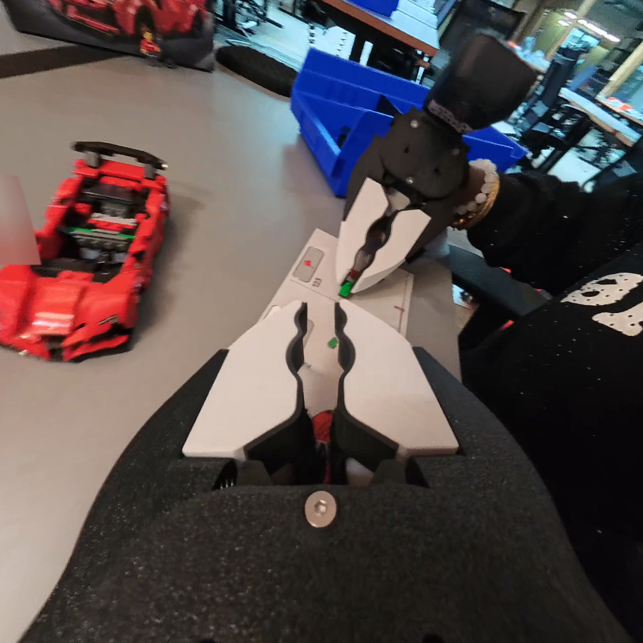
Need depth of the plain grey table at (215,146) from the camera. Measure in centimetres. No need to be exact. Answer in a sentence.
It's about 35 cm away.
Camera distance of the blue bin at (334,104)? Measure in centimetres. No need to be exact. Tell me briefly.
44 cm from the camera.
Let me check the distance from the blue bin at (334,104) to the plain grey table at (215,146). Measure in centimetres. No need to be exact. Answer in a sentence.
It's about 22 cm.
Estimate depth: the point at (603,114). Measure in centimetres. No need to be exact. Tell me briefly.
271 cm or so.
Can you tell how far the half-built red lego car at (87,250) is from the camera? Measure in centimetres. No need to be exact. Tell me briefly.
Around 20 cm.
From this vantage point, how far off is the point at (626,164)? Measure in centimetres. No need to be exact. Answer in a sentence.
Its depth is about 215 cm.
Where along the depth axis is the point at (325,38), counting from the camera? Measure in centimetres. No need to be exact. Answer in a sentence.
I'd estimate 265 cm.
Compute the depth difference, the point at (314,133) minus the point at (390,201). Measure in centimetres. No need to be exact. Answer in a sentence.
The gap is 12 cm.
